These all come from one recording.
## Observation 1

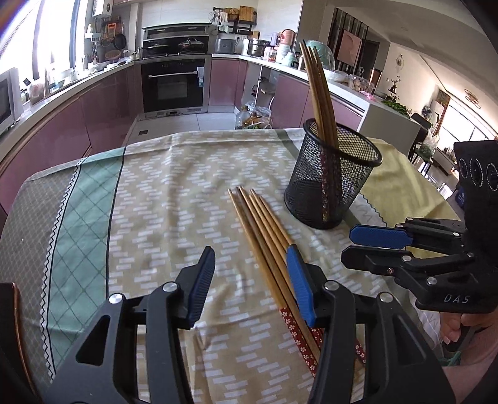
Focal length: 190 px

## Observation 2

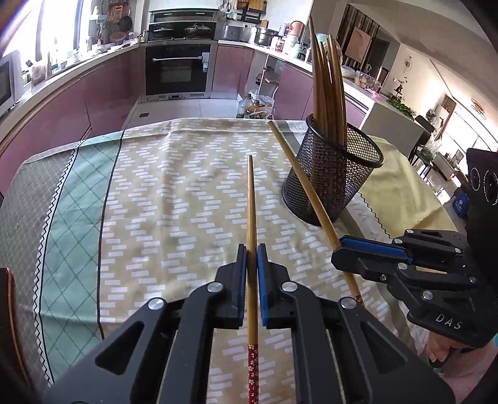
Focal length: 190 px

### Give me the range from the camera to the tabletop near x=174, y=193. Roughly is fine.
Around 200mm.

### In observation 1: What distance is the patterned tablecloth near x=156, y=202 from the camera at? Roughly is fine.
200mm from the camera.

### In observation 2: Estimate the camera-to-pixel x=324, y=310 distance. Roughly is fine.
The depth is 70mm.

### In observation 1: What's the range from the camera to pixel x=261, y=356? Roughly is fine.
110mm or so.

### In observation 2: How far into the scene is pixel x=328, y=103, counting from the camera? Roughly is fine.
175mm or so.

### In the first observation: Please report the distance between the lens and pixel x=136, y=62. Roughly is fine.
Looks like 1433mm.

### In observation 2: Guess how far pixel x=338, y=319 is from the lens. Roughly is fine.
It's roughly 62mm from the lens.

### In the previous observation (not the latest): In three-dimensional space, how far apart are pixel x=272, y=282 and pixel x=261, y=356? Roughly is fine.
Approximately 67mm.

